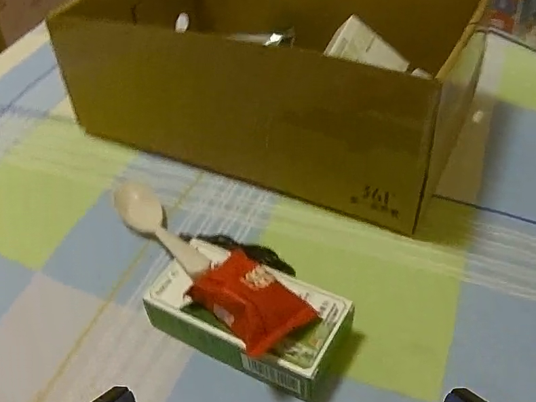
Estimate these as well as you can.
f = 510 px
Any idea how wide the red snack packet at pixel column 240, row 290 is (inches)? 1.5 inches.
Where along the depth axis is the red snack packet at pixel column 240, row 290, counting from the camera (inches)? 10.5 inches.
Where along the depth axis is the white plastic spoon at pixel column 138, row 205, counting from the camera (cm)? 37.9 centimetres.
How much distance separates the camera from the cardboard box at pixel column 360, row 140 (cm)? 31.5 centimetres.
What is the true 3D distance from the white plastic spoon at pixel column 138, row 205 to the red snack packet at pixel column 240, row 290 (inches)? 6.2 inches.
